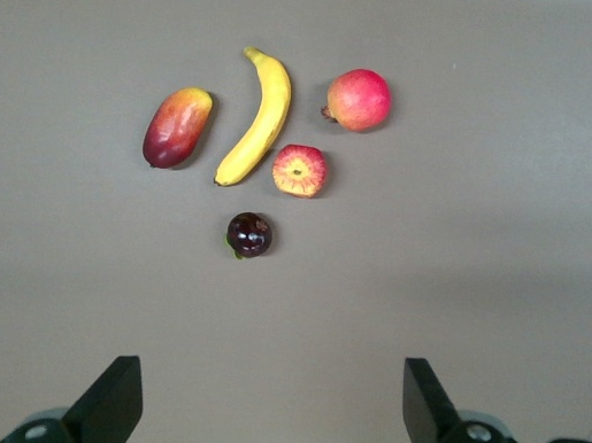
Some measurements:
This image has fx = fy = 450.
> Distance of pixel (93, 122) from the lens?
about 64.7 centimetres
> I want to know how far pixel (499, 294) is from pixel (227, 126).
about 43.9 centimetres
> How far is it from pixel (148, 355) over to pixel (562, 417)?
about 59.1 centimetres
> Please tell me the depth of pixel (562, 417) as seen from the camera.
about 60.4 centimetres
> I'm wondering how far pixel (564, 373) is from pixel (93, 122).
about 74.8 centimetres
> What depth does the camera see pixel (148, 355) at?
about 67.0 centimetres
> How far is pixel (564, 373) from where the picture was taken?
about 59.8 centimetres
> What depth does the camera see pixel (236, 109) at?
about 62.1 centimetres
